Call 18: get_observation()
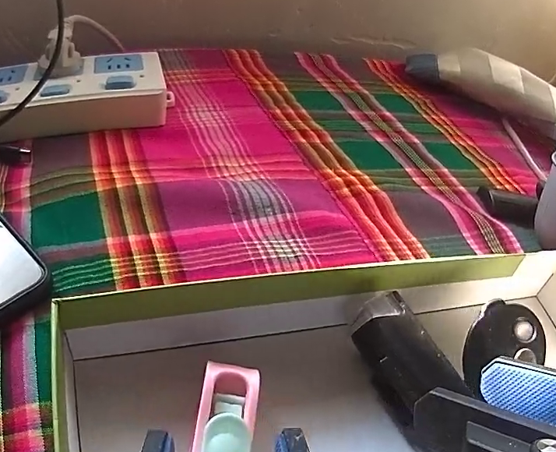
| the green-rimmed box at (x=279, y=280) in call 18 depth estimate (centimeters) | 17 |
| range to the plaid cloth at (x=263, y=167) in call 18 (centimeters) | 28 |
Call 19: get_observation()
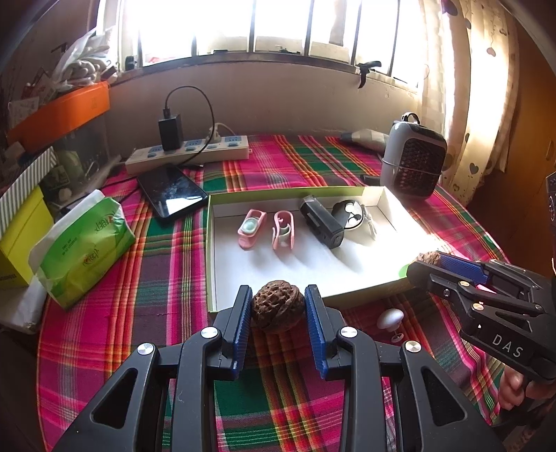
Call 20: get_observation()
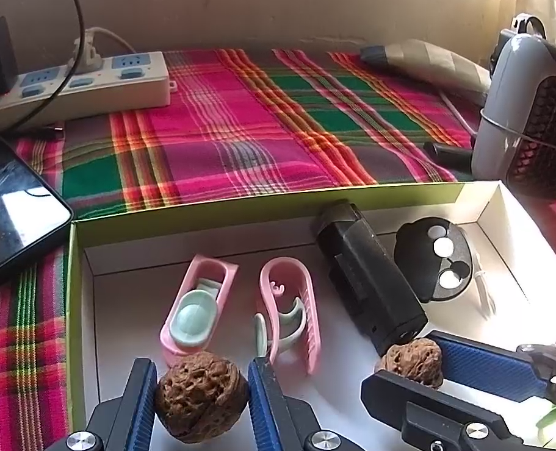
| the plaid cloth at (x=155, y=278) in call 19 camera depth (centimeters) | 19 |
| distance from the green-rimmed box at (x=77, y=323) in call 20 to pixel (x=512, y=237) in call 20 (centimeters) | 24 |
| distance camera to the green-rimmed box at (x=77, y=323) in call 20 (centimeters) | 11 |
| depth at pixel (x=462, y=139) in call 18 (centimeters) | 38 |
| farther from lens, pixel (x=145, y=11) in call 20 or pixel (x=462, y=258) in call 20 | pixel (x=145, y=11) in call 20 |
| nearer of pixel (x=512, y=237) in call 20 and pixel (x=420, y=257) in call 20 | pixel (x=420, y=257) in call 20 |
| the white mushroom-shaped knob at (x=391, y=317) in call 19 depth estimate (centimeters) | 15 |
